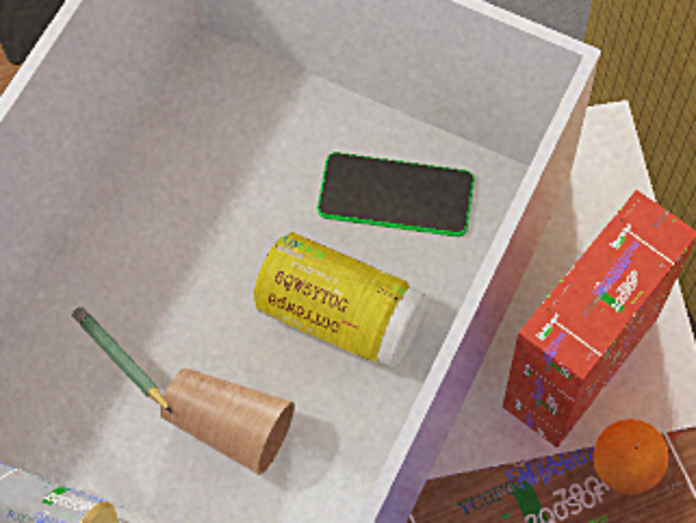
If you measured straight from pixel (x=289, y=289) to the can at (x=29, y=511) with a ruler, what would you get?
10.9 in.
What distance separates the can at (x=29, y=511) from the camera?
40.3 in.
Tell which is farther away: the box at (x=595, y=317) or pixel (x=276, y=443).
Pixel (x=276, y=443).
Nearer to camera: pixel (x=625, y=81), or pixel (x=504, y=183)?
Pixel (x=504, y=183).
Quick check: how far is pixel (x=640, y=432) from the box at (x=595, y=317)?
6.2 in.
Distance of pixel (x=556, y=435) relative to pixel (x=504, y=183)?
10.3 in.
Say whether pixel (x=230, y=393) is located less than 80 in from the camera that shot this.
Yes.
